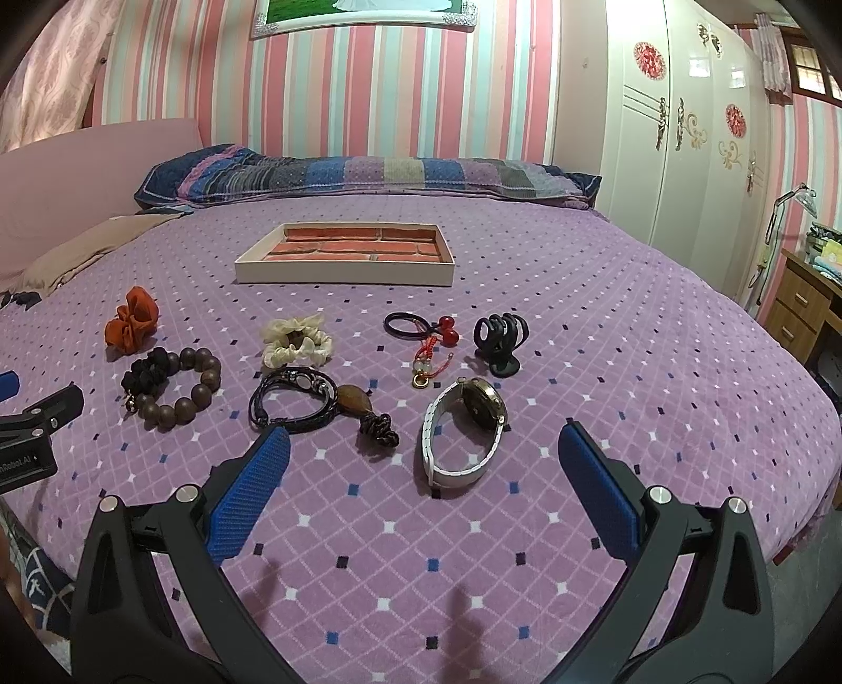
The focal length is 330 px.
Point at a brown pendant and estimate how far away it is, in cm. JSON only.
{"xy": [352, 400], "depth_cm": 23.8}
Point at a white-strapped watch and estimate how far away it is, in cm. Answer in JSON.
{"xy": [487, 407], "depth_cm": 21.7}
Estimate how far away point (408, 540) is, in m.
0.165
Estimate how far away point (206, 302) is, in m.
0.380
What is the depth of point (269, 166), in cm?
124.4
